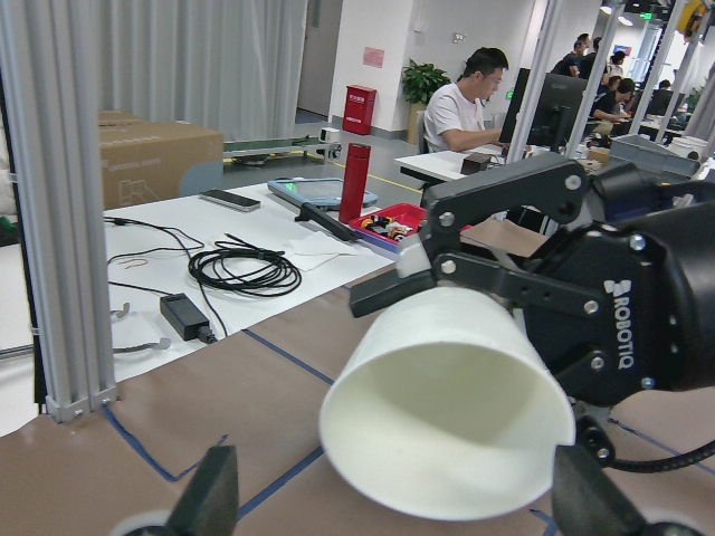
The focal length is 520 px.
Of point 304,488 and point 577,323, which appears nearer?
point 577,323

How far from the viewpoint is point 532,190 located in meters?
0.21

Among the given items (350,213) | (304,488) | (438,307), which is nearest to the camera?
(438,307)

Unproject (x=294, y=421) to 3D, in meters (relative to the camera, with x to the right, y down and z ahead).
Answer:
(-0.080, 0.183, 0.612)

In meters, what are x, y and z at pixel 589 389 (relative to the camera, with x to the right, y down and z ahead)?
(0.104, 0.056, 0.235)

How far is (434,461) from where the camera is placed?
0.23 metres

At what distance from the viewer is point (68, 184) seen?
1.474 feet

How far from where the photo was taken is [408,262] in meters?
0.23

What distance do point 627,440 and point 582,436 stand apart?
532mm

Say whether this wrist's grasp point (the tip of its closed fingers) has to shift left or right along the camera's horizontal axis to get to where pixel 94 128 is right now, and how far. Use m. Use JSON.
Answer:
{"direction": "left", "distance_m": 0.245}

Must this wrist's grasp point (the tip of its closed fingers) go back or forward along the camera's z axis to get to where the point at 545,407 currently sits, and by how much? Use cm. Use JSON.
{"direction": "forward", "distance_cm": 3.6}

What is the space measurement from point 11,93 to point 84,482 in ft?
1.16

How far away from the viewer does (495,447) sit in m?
0.22

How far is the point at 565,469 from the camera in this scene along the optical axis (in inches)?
5.38

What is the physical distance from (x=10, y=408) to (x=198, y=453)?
0.961 ft

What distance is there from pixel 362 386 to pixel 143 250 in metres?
0.99

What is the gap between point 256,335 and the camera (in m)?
0.76

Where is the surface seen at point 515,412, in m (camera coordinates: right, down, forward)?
(0.063, 0.060, 0.214)

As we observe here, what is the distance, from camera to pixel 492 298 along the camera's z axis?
0.23 m

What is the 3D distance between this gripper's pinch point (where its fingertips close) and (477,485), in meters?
0.07

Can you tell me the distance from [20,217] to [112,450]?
24.8cm

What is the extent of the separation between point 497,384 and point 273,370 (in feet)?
1.67

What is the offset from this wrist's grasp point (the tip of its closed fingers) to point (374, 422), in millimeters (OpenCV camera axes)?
(-6, 11, 70)

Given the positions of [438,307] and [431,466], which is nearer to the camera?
[438,307]

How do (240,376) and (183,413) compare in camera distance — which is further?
(240,376)

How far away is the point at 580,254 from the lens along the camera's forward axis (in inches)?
8.60

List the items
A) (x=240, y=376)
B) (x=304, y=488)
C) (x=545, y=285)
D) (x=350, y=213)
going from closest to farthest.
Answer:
(x=545, y=285) → (x=304, y=488) → (x=240, y=376) → (x=350, y=213)
